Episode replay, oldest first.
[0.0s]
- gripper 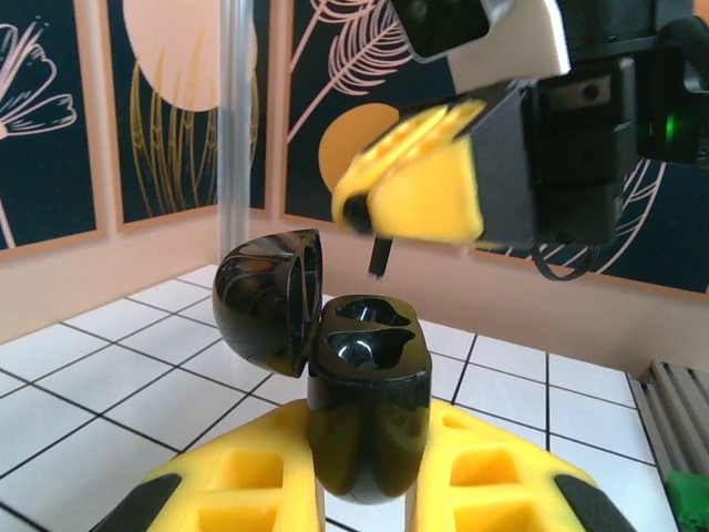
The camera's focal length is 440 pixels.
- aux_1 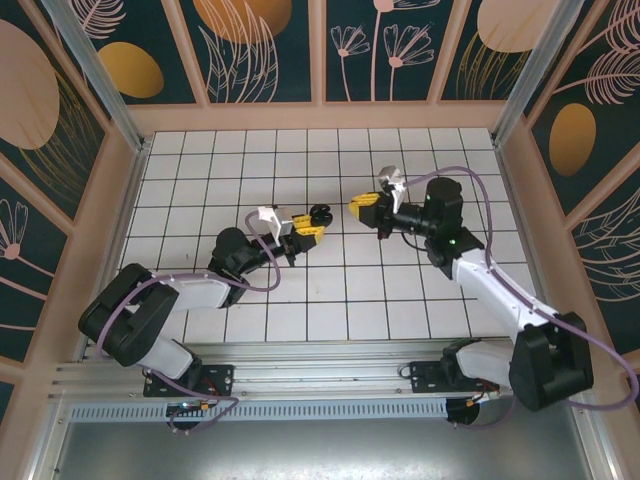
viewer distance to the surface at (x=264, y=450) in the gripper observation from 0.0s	70 mm
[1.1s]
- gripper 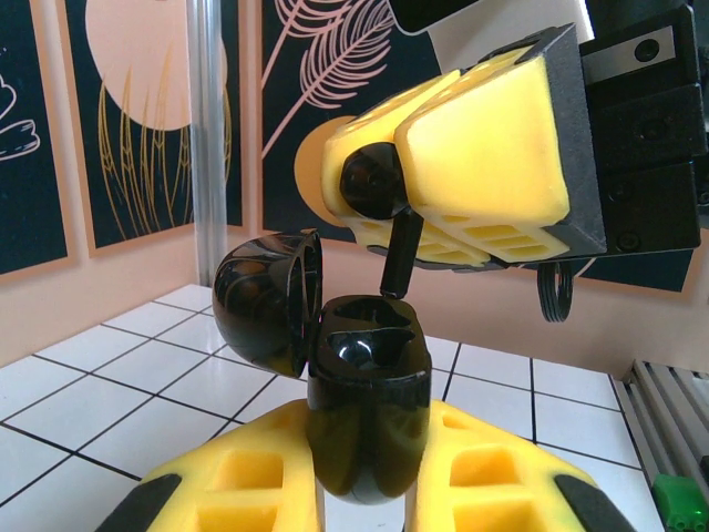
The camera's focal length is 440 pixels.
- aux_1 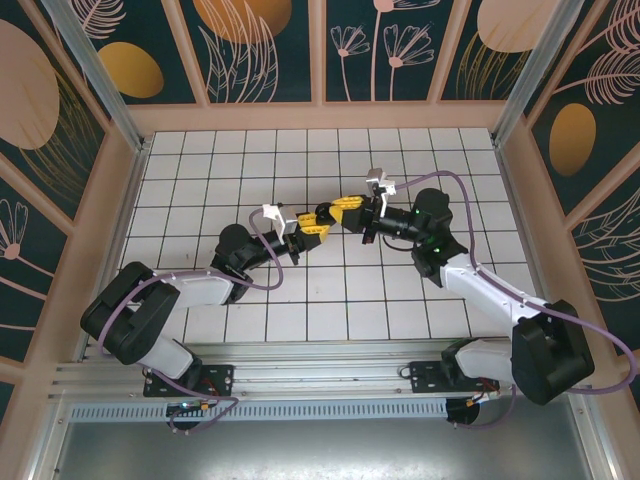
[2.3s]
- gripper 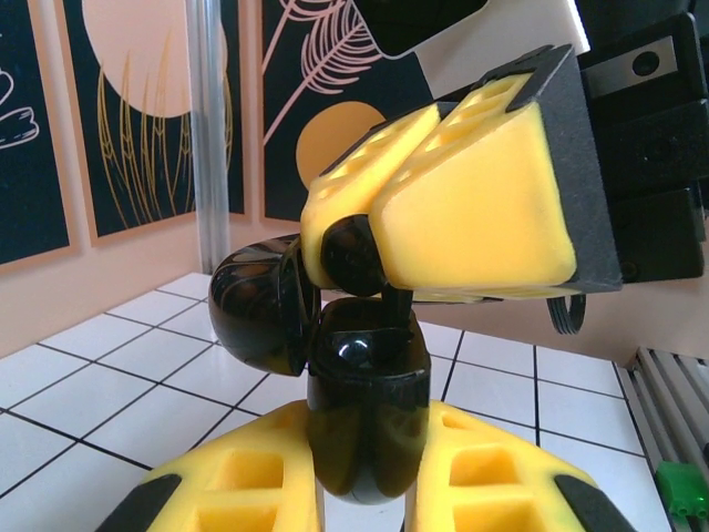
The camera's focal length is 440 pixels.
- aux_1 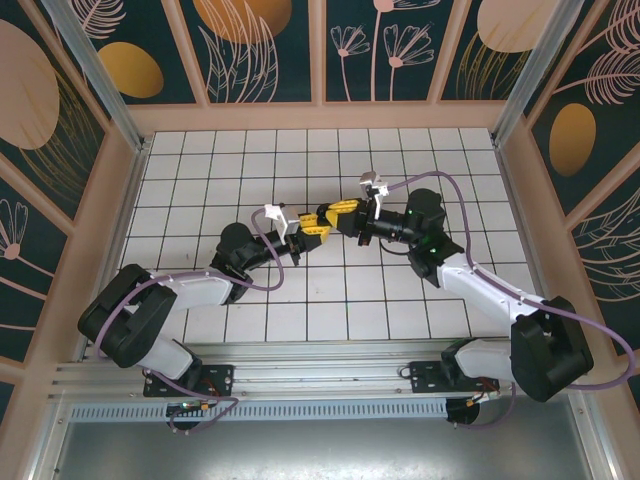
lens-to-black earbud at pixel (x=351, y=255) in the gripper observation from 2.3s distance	80 mm
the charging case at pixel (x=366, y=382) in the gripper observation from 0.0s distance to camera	63 mm
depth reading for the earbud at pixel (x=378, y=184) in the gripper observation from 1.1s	86 mm
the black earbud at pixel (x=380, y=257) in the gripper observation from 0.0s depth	163 mm
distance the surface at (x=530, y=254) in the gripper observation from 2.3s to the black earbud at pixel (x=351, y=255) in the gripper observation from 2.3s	32 mm
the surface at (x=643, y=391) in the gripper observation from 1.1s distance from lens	580 mm
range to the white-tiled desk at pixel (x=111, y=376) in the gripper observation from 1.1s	516 mm
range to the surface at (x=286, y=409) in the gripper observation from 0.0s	83 mm
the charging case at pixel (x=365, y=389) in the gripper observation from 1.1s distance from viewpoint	63 mm
